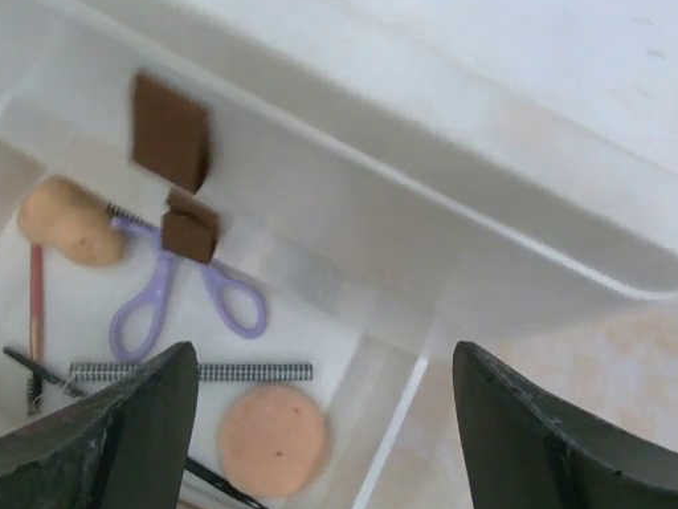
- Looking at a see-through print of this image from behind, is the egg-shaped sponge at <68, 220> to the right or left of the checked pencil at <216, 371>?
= right
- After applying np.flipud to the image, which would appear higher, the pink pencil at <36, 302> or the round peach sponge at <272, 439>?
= the round peach sponge
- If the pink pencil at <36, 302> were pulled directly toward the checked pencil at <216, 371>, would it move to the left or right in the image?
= right
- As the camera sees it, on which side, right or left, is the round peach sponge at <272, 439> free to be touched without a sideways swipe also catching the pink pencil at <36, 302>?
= right
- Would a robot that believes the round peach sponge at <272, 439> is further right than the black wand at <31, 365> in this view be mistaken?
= no
